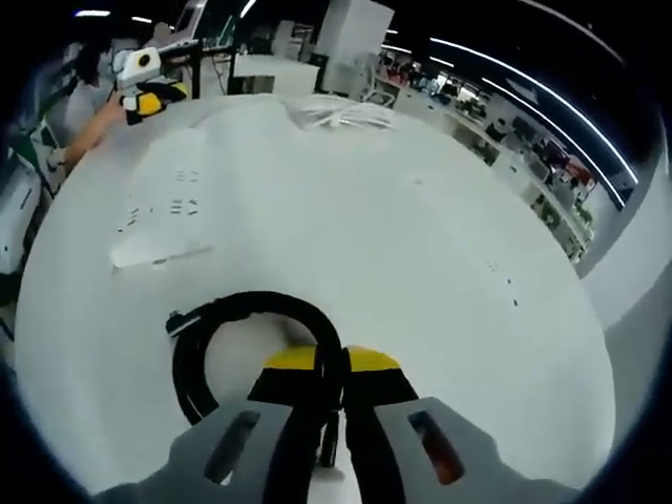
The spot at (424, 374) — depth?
14 centimeters.

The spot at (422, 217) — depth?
26 centimeters.

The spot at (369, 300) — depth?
17 centimeters.

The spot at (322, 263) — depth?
18 centimeters.

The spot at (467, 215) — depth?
31 centimeters.

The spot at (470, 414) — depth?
12 centimeters.

